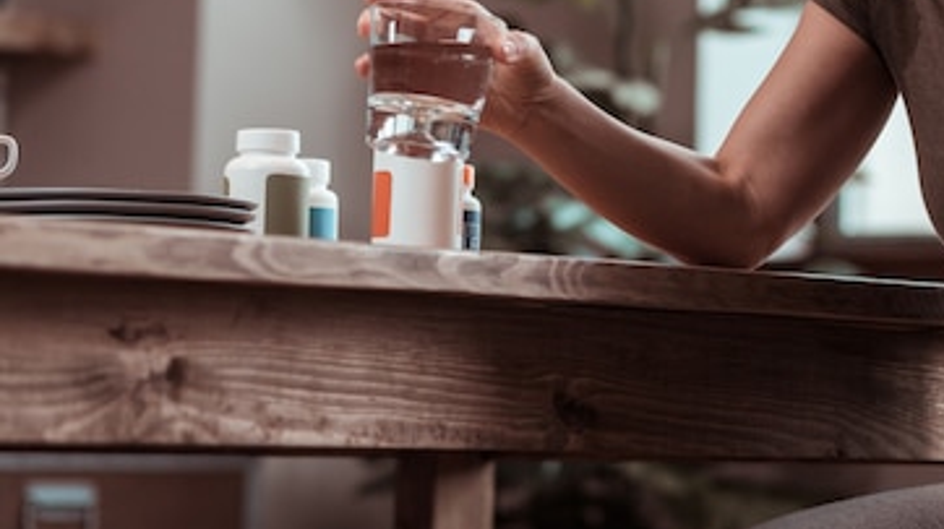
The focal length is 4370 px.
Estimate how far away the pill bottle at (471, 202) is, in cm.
264.4
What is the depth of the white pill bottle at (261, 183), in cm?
254.7
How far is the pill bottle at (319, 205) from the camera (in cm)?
257.4
